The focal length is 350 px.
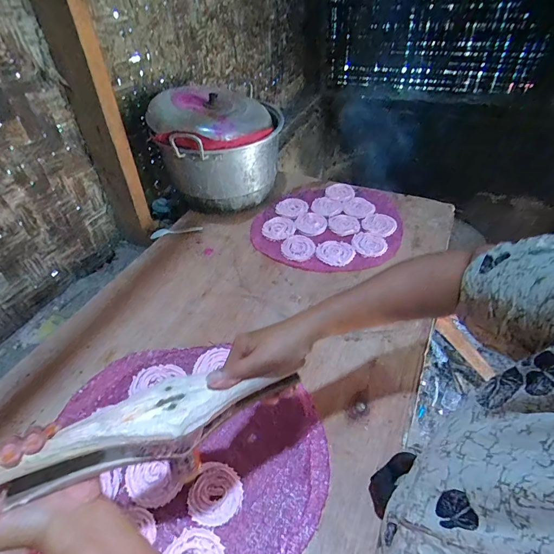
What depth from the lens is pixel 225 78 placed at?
1.136 m

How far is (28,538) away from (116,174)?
716 millimetres

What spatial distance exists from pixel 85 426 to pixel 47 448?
0.032m

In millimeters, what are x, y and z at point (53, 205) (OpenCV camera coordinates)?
(-497, -159, 777)

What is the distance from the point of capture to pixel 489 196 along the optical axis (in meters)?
1.688

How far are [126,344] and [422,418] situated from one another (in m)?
1.267

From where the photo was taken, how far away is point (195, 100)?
81.3 centimetres

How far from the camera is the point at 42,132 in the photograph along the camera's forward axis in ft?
2.329

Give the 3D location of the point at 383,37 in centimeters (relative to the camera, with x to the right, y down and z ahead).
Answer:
(47.3, -106.3, 155.1)

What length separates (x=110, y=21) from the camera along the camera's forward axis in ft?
2.430

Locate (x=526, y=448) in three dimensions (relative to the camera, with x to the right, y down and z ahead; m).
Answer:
(0.180, 0.123, 0.252)

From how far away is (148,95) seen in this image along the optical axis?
0.901 meters

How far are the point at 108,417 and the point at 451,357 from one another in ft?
5.371

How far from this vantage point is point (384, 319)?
414 mm

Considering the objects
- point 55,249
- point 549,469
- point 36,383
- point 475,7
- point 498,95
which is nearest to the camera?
point 549,469

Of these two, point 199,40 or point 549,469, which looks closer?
point 549,469

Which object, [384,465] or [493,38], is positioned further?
[493,38]

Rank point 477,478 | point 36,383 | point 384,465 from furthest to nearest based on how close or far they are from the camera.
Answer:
point 36,383 > point 384,465 > point 477,478

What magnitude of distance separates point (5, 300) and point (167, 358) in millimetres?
421

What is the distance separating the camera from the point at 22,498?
301mm

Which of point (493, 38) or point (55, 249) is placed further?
point (493, 38)

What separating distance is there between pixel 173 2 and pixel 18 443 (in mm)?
1000

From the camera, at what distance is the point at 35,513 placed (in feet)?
0.977
